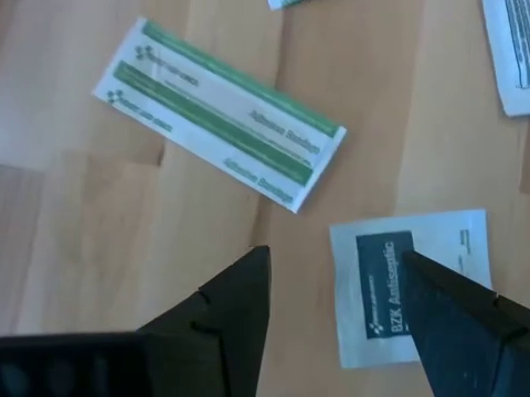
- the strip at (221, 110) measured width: 3.5 centimeters.
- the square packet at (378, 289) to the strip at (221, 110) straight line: 8.6 centimeters.
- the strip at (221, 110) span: 9.0 centimeters.
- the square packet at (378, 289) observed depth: 12.7 centimeters.
